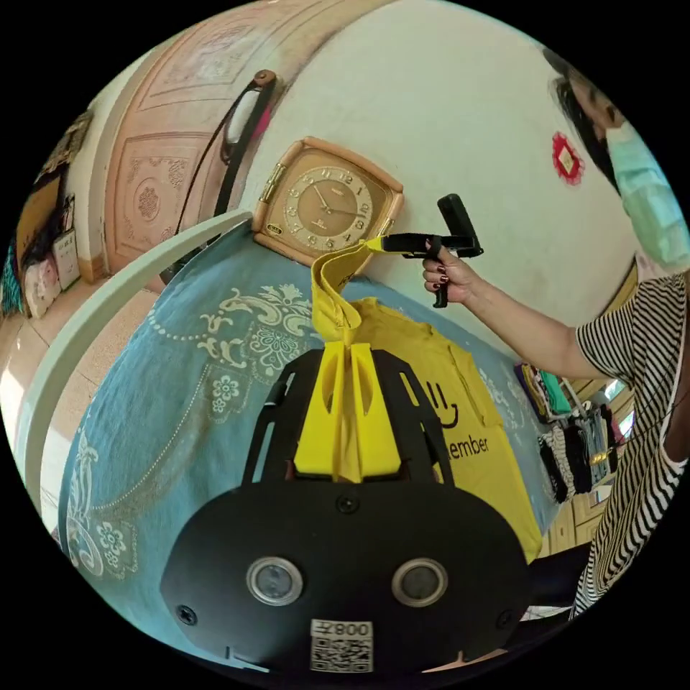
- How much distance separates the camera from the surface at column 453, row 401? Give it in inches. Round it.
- 21 in
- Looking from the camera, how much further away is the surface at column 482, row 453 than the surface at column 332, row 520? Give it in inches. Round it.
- 15 in
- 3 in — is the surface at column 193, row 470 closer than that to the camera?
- Nope
